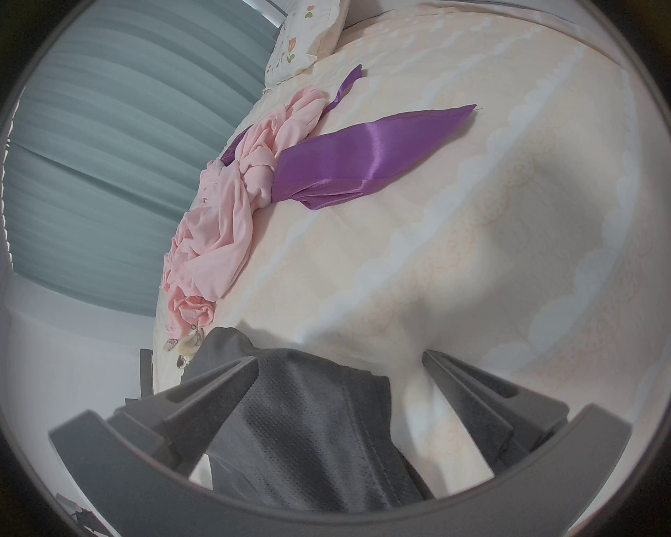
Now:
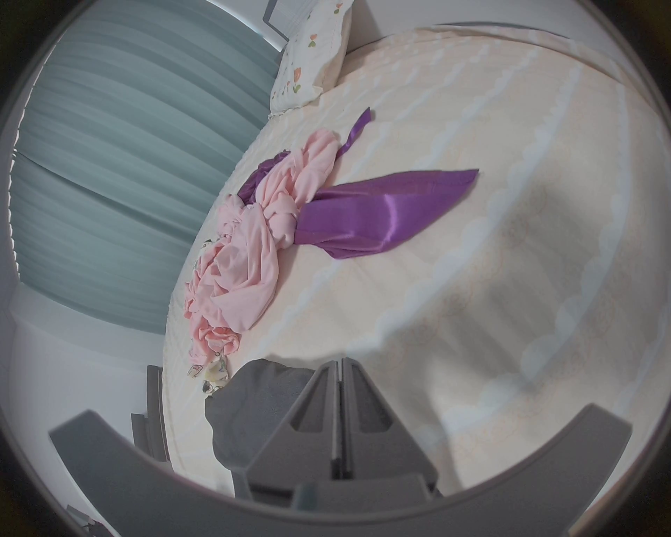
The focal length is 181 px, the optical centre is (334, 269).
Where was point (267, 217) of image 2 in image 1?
[243, 171]
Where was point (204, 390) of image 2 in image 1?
[179, 365]
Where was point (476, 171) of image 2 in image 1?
[473, 106]
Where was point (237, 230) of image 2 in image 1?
[214, 191]
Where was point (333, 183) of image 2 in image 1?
[317, 135]
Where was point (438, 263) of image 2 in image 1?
[431, 203]
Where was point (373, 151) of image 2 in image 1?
[361, 102]
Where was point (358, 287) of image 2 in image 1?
[335, 238]
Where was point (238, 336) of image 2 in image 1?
[212, 305]
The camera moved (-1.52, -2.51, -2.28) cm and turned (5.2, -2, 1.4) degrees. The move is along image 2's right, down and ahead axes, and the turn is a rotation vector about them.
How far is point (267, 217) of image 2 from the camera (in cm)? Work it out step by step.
Match in image 1: (243, 171)
Lens distortion: too large to triangulate
Estimated depth ≈ 20.1 cm
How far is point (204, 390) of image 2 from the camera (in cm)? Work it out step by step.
Match in image 1: (179, 365)
Lens distortion: too large to triangulate
Estimated depth ≈ 21.6 cm
